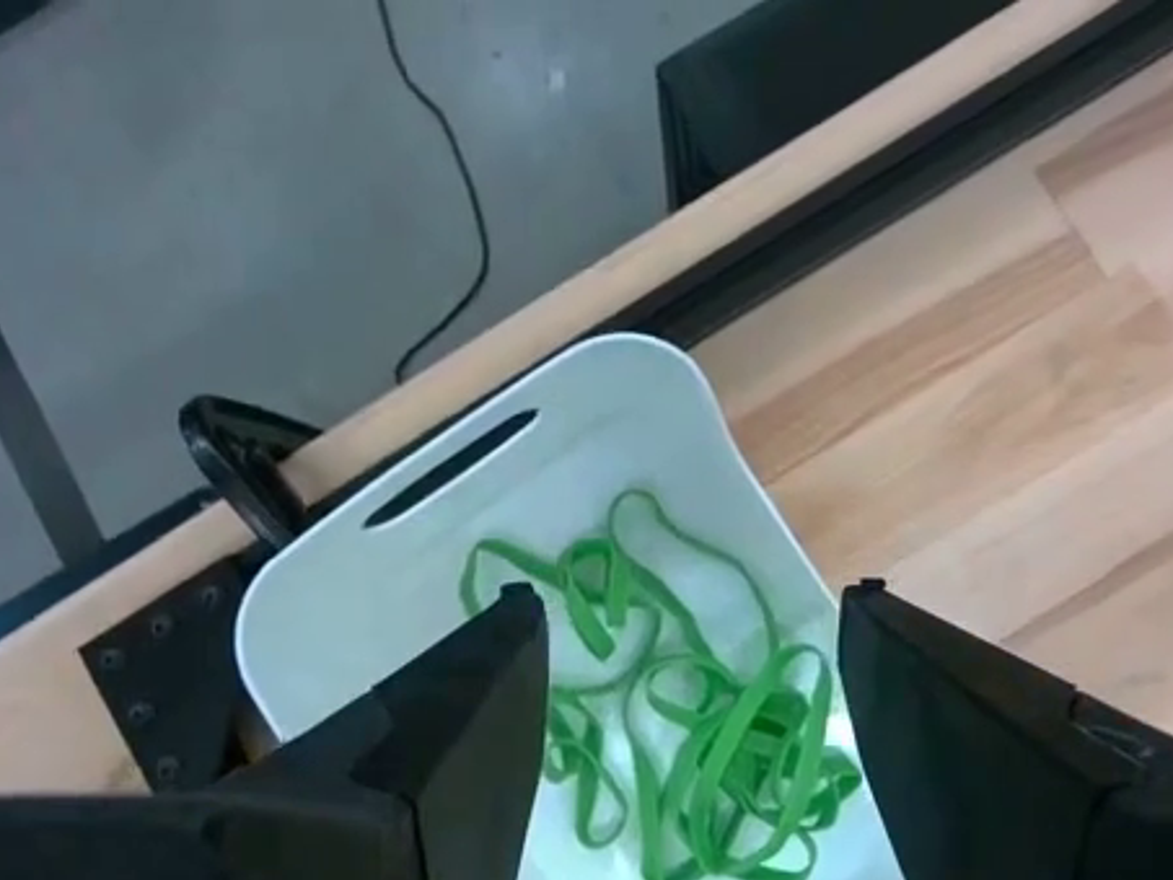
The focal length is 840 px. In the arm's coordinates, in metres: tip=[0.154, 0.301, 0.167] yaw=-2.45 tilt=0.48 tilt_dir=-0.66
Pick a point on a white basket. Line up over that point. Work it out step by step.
White basket: pixel (350, 599)
Where the gripper would land: (712, 591)
Error right in the image ≈ -0.113 m
Error up in the image ≈ -0.002 m
Image right, in the arm's axes = (cos(yaw), sin(yaw)) = (cos(-2.45), sin(-2.45)) = (-0.770, -0.638)
Image up, in the arm's axes = (-sin(yaw), cos(yaw)) = (0.638, -0.770)
Move = error right · image right + error up · image up = -0.113 · (-0.770, -0.638) + (-0.002) · (0.638, -0.770) = (0.086, 0.074) m
Target = tip + move = (0.154, 0.301) + (0.086, 0.074) = (0.240, 0.375) m
Length of the move = √(0.086² + 0.074²) = 0.113 m
Lined up to begin with (within 0.02 m)? 0.113 ≥ 0.02, so no
